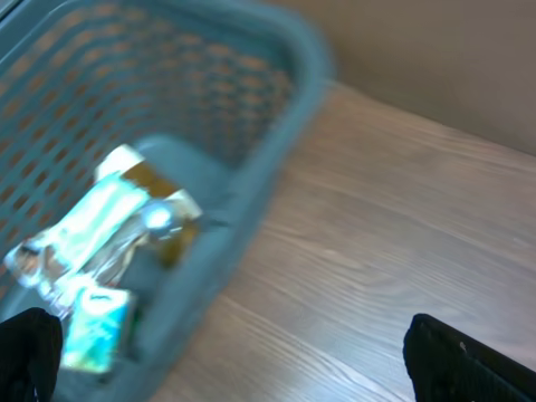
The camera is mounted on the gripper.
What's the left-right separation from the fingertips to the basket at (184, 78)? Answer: left 0.049 m
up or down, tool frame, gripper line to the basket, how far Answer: up 0.017 m
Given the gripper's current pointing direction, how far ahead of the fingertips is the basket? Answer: 0.352 m
